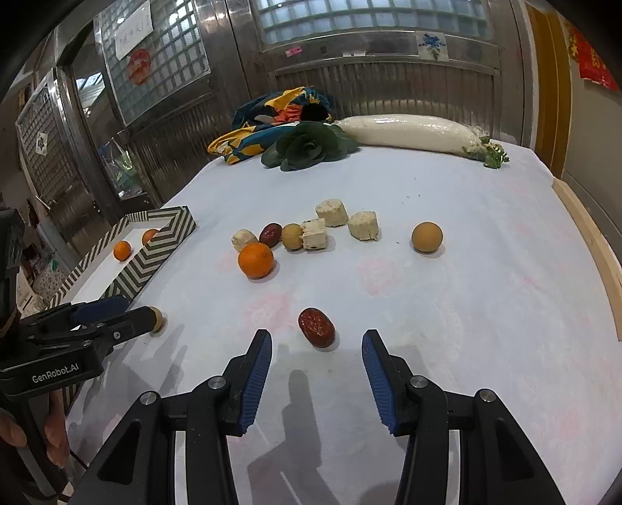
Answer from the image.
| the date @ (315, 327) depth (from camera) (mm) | 150 |
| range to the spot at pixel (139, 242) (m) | 0.334 |
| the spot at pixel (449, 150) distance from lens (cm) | 34.1 |
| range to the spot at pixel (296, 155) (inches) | 15.4 |
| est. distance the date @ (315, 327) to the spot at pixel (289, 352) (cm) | 2.7 |
